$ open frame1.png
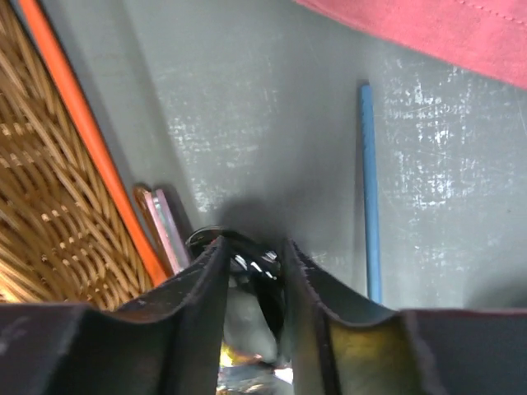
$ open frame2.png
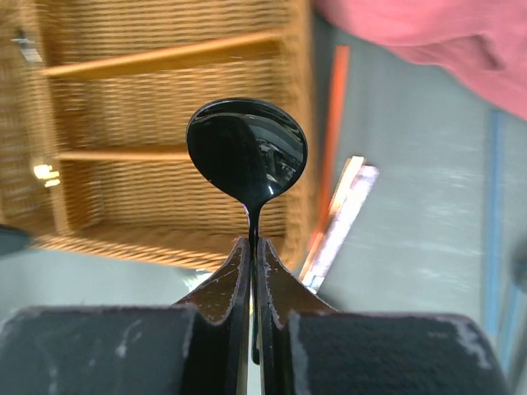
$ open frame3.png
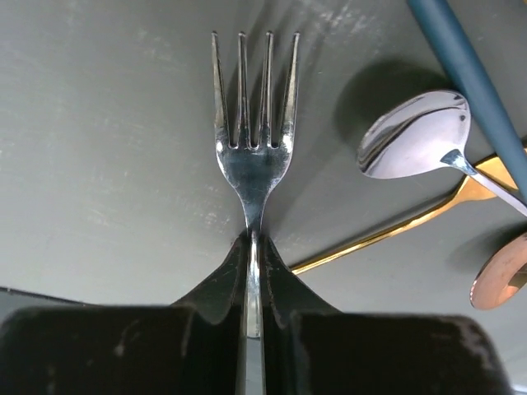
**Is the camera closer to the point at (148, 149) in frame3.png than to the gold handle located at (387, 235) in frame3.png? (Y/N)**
Y

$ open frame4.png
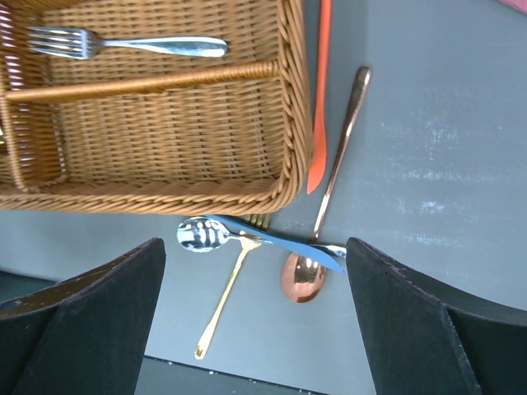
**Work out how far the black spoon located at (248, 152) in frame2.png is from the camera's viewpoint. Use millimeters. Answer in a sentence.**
From the lens, the black spoon located at (248, 152) in frame2.png is about 120 millimeters away.

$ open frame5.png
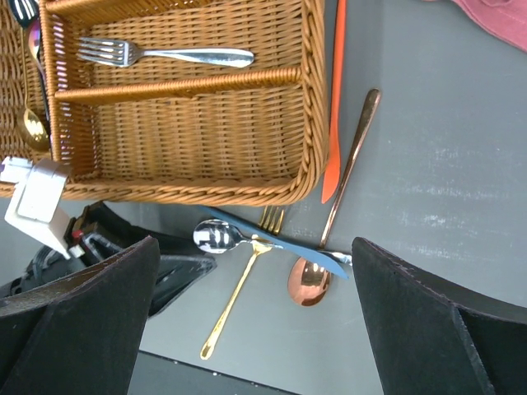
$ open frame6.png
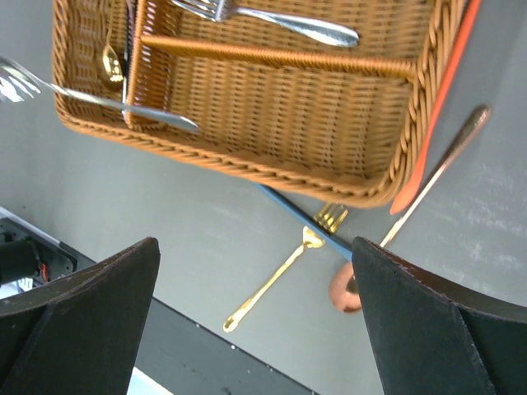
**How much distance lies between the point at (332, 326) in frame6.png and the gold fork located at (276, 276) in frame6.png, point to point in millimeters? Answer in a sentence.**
A string stretched from the point at (332, 326) in frame6.png to the gold fork located at (276, 276) in frame6.png would measure 76 millimeters.

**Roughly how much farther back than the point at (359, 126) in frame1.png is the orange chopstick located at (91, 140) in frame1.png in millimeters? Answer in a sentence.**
The extra depth of the orange chopstick located at (91, 140) in frame1.png over the point at (359, 126) in frame1.png is 29 millimeters.

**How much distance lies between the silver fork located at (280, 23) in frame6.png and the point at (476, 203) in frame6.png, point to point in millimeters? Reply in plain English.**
Straight-line distance, the silver fork located at (280, 23) in frame6.png to the point at (476, 203) in frame6.png: 232 millimeters.

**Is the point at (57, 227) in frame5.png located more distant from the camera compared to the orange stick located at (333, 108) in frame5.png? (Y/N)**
N

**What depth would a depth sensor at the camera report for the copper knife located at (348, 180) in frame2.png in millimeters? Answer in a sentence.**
The copper knife located at (348, 180) in frame2.png sits 294 millimeters from the camera.

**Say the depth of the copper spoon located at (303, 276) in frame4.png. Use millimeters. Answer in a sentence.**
The photo places the copper spoon located at (303, 276) in frame4.png at a depth of 292 millimeters.

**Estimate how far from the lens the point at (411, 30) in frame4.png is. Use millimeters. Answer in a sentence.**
The depth of the point at (411, 30) in frame4.png is 240 millimeters.

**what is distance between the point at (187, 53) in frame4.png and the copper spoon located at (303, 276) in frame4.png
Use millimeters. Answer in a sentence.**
The distance separating the point at (187, 53) in frame4.png and the copper spoon located at (303, 276) in frame4.png is roughly 222 millimeters.

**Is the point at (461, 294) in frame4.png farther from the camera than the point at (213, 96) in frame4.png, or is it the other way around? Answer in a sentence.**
Measured from the camera, the farther of the point at (461, 294) in frame4.png and the point at (213, 96) in frame4.png is the point at (213, 96) in frame4.png.

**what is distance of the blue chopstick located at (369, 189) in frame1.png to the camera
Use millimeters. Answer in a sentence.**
The scene depth at the blue chopstick located at (369, 189) in frame1.png is 130 millimeters.

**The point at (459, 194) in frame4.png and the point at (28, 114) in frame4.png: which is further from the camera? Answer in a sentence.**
Seen from the camera, of the point at (459, 194) in frame4.png and the point at (28, 114) in frame4.png the further one is the point at (28, 114) in frame4.png.

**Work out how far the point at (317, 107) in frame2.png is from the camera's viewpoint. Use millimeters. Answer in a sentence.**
The distance between the lens and the point at (317, 107) in frame2.png is 292 millimeters.

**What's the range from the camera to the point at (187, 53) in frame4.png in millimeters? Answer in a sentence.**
In camera coordinates, the point at (187, 53) in frame4.png has a depth of 282 millimeters.

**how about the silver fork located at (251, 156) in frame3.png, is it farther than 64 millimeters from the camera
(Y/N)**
Y

